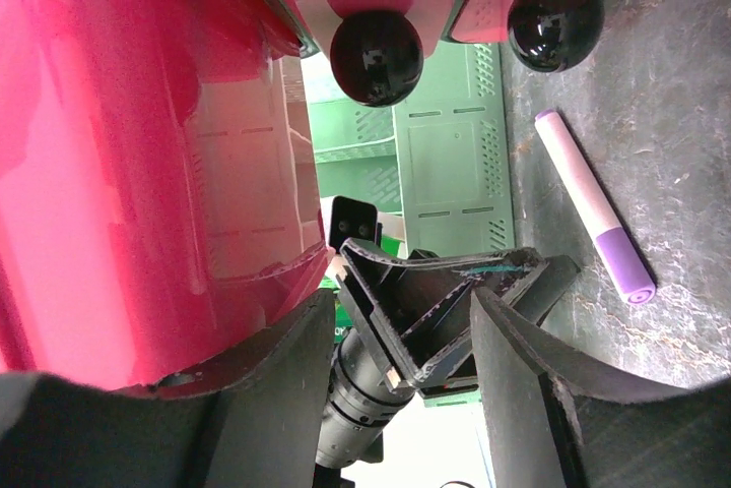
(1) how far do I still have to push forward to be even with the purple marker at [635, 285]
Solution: around 0.4 in
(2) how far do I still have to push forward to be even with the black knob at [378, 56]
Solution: around 2.0 in
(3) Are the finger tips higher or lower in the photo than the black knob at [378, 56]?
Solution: lower
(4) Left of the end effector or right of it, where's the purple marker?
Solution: right
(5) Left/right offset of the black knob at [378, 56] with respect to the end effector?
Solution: 0.3 in to the left
